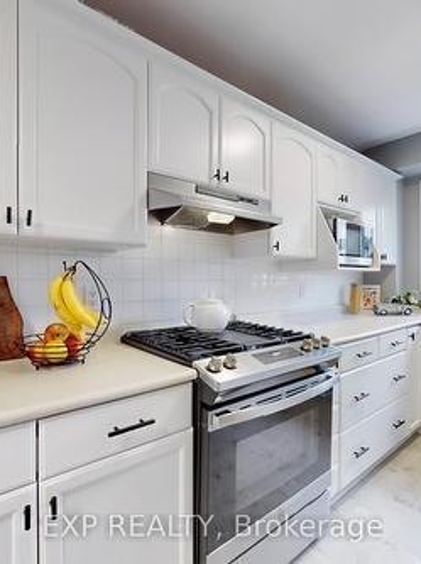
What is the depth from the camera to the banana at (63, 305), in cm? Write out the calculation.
Opposite edges: (62, 273), (74, 329)
True size across the line of sight ≈ 22.8 cm
Size in pixels = √((74 − 62)² + (329 − 273)²) = 57 px
Focal length ≈ 330 px
Distance from the camera = focal length × true size ÷ size in pixels = 330 × 22.8 ÷ 57 = 132.0 cm
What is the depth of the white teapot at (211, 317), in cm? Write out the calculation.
Opposite edges: (184, 315), (232, 315)
True size across the line of sight ≈ 24.9 cm
Size in pixels = 232 − 184 = 48 px
Distance from the camera = focal length × true size ÷ size in pixels = 330 × 24.9 ÷ 48 = 171.2 cm
